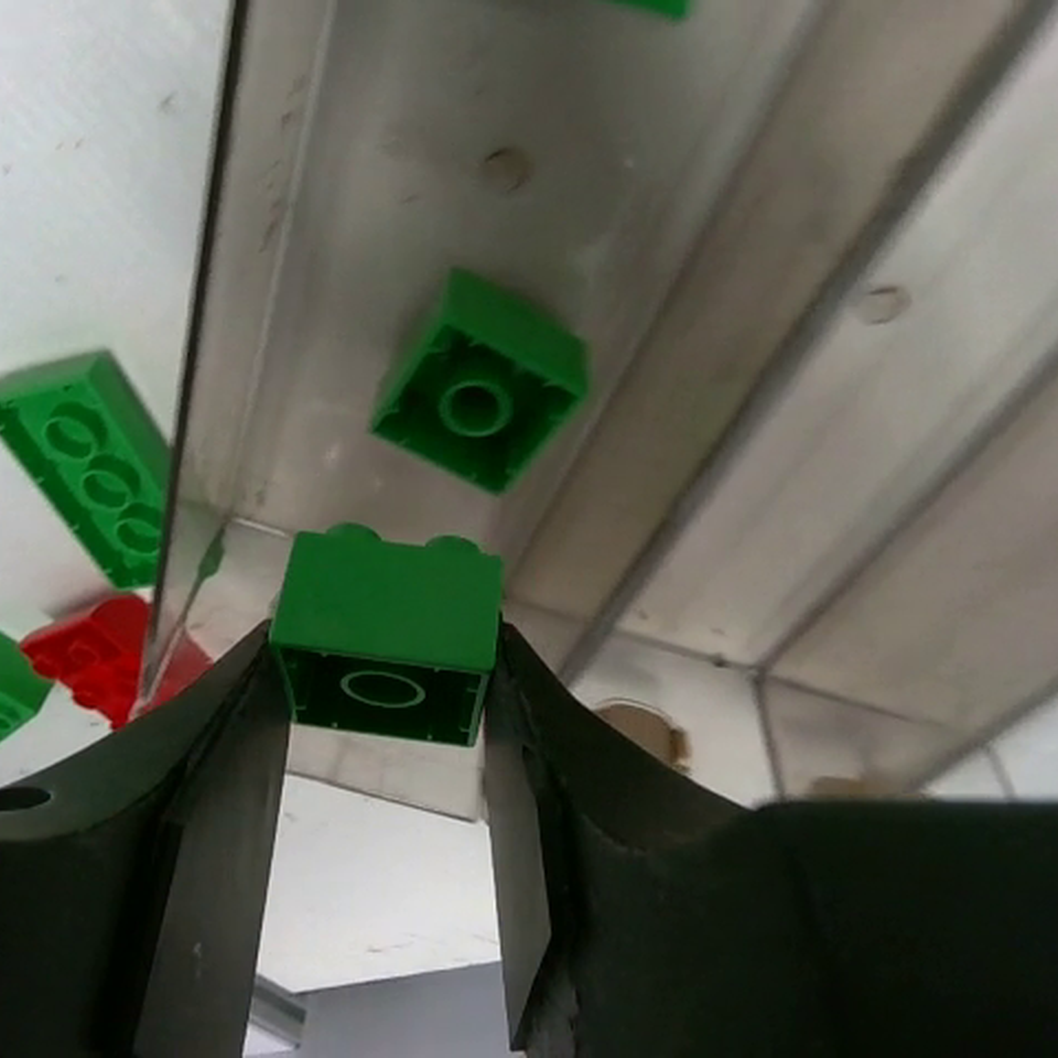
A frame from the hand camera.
- Would you mind estimating how wide the dark green lego seen at (384, 633) is in cm?
- 3.3 centimeters
- whats closer to the camera the dark green oblong plastic brick seen at (69, 417) or the dark green lego seen at (384, 633)
- the dark green lego
